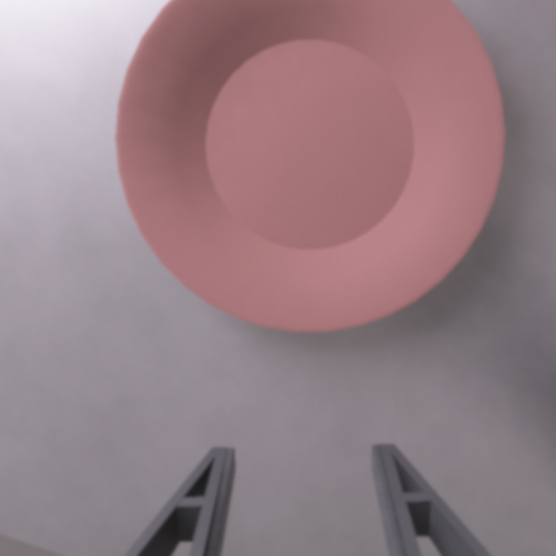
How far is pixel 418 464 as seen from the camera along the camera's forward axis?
0.355 m

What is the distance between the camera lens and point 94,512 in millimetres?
377

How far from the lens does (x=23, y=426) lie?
1.173ft

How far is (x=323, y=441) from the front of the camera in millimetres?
353

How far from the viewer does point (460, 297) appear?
317mm

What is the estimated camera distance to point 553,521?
36.6cm

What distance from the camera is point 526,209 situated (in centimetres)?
29.7

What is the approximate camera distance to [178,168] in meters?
0.289
